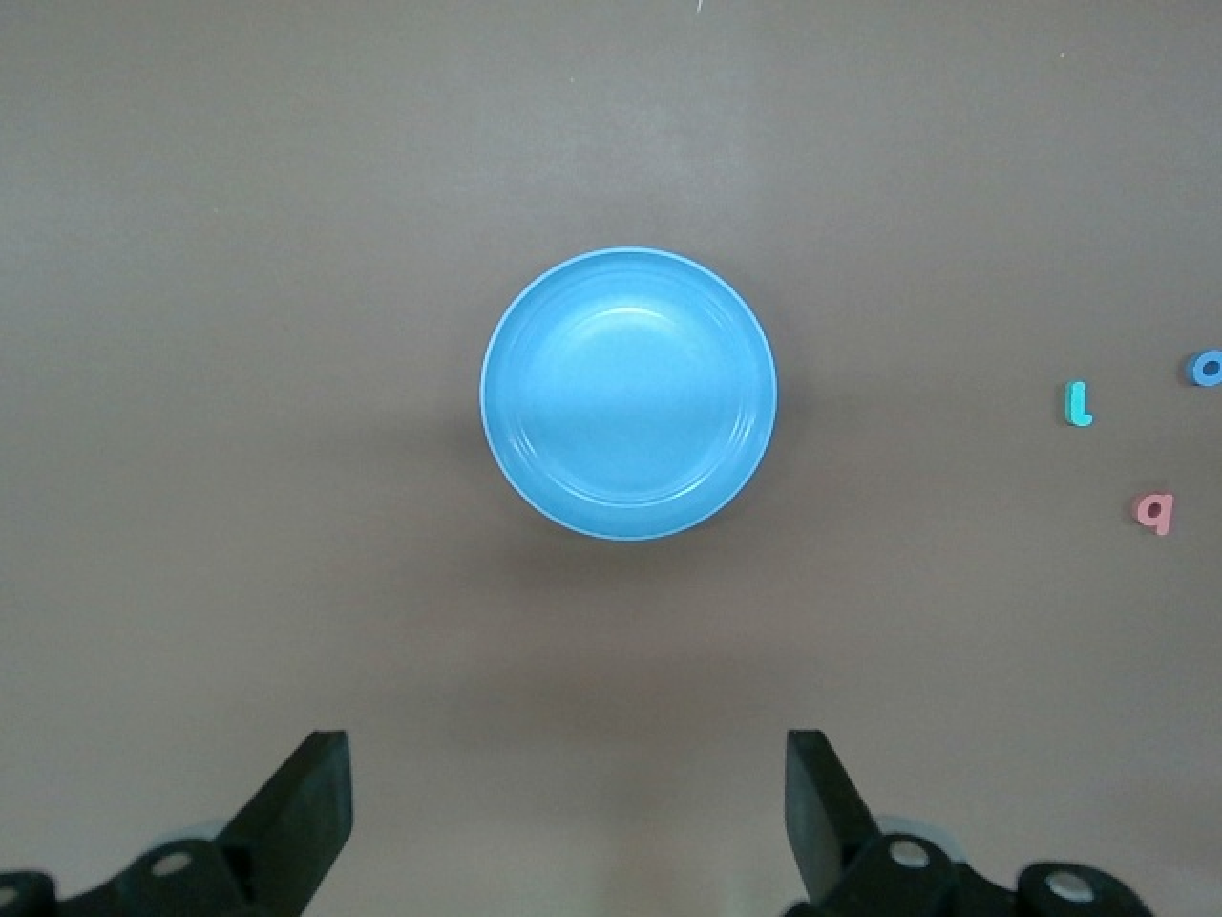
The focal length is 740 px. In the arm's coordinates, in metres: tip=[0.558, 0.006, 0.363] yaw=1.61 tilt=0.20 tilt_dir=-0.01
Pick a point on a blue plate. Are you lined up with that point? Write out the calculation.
Blue plate: pixel (627, 394)
Spot straight below the gripper: (606, 408)
Error right in the image ≈ 0.014 m
Error up in the image ≈ 0.009 m
Image right, in the arm's axes = (cos(yaw), sin(yaw)) = (cos(1.61), sin(1.61)) = (-0.039, 0.999)
Image up, in the arm's axes = (-sin(yaw), cos(yaw)) = (-0.999, -0.039)
Move = error right · image right + error up · image up = 0.014 · (-0.039, 0.999) + 0.009 · (-0.999, -0.039) = (-0.010, 0.014) m
New position = tip + move = (0.558, 0.006) + (-0.010, 0.014) = (0.548, 0.020) m
Distance to move = √((-0.010)² + 0.014²) = 0.017 m
Lined up (within 0.02 m)? 0.017 < 0.02, so yes
